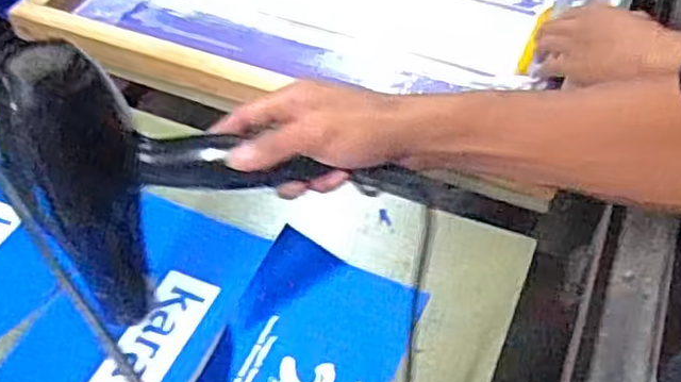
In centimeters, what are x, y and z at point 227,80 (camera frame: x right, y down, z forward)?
(-12.2, -12.0, 78.6)

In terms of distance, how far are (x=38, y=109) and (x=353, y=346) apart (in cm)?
31.1

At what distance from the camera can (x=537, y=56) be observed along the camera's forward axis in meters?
0.77

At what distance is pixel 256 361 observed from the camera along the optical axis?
0.60 metres

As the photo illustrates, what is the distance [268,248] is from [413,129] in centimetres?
27.5

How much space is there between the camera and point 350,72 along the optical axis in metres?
0.84

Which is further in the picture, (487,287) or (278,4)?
(278,4)

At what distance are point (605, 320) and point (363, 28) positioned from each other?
46.7cm

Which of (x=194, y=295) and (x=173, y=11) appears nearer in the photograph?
(x=194, y=295)

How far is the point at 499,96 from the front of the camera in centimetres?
43.8

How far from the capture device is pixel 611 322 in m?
0.62

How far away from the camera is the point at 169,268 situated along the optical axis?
0.66 m

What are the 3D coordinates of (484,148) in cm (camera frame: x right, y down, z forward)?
(9.0, -2.6, 44.6)

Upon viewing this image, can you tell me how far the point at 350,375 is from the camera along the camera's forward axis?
59.7cm

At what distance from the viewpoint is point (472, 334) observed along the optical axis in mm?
619

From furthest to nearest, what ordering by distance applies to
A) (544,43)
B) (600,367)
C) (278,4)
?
1. (278,4)
2. (544,43)
3. (600,367)

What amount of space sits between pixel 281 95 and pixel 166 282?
25.7 centimetres

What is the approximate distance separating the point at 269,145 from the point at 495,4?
1.940 ft

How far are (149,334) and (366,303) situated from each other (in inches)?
7.29

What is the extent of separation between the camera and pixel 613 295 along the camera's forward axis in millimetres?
641

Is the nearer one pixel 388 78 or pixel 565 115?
pixel 565 115

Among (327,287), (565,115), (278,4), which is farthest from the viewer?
(278,4)

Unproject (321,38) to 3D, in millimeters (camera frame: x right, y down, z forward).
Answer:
(-22, -187, 883)
